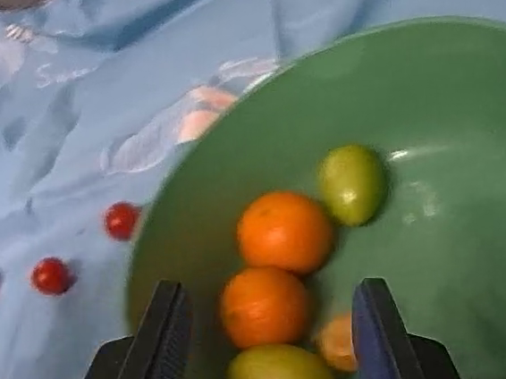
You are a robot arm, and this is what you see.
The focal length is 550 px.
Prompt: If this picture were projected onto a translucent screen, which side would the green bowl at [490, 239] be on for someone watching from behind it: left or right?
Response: left

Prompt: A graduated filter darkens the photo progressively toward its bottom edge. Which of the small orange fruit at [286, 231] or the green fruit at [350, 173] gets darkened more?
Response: the small orange fruit

